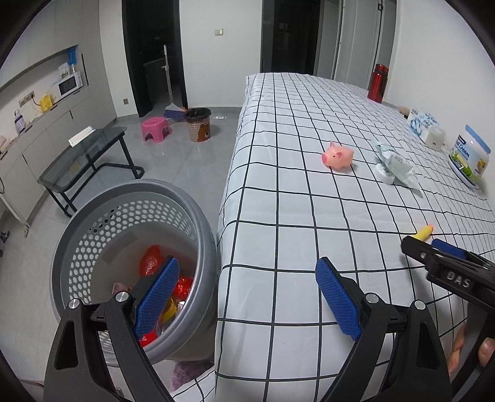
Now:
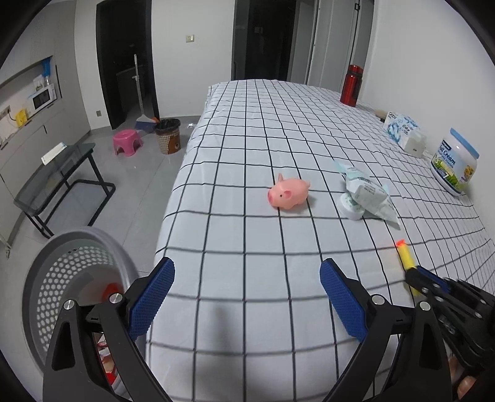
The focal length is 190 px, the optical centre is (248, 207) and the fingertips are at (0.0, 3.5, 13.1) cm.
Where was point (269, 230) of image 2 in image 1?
[325, 181]
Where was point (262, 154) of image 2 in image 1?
[310, 130]
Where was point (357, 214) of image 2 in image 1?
[390, 179]
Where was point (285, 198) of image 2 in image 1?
[337, 158]
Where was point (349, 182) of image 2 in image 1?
[383, 153]
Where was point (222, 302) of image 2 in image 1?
[298, 229]
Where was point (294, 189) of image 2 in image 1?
[343, 152]
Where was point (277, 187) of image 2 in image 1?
[330, 150]
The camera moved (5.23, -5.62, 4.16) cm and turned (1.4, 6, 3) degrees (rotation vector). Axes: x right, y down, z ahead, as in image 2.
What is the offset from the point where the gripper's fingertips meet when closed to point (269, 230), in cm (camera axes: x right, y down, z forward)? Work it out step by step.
Same point in image 1: (325, 181)
Lens distortion: small
With the camera's turn undone = (325, 181) rotated by (-1.4, -6, -3) degrees = (301, 183)
Parallax in y = 183 - 230 = -47 px
Pixels from centre = 183 - 207 = -24 px
Depth = (focal length * move down - pixels from centre * move ahead) / parallax = (190 * (-5.62) - (-24) * 4.16) / (-47) = (-1067.8 - (-99.84)) / (-47) = -967.96 / (-47) = 20.6 cm
Right of the camera = (x - centre x) * depth / focal length = (269 - 248) * 20.6 / 190 = 2.3 cm
Down from the camera = (y - centre y) * depth / focal length = (230 - 207) * 20.6 / 190 = 2.5 cm
From the fingertips = (right, down, depth) - fingertips = (2.3, 2.5, 20.6) - (0.0, 3.5, 13.1) = (2.3, -1.0, 7.5) cm
Would the fingertips close on that exact spot? no
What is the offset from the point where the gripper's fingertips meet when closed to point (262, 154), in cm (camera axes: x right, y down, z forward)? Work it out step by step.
Same point in image 1: (310, 130)
Lens distortion: too large to triangulate
Estimated depth ~ 29.5 cm
Right of the camera ~ 2.3 cm
Down from the camera ~ -8.4 cm
From the fingertips = (right, down, depth) - fingertips = (2.3, -8.4, 29.5) - (0.0, 3.5, 13.1) = (2.3, -11.9, 16.4) cm
Would the fingertips close on that exact spot? no
